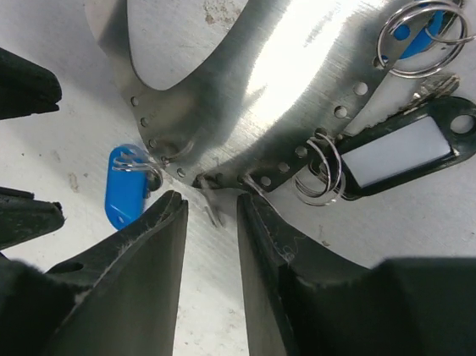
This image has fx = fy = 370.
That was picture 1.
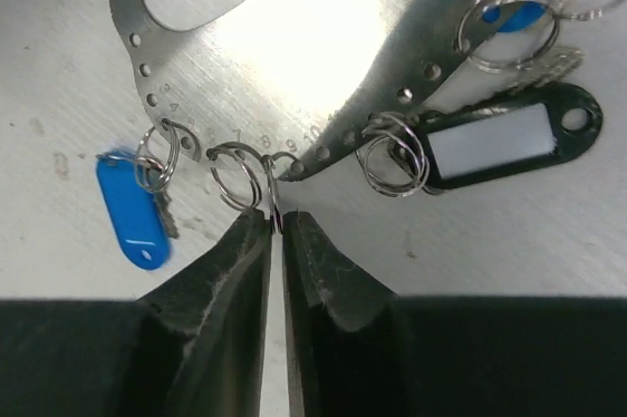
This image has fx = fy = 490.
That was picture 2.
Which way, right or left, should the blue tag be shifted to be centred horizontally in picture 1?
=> right
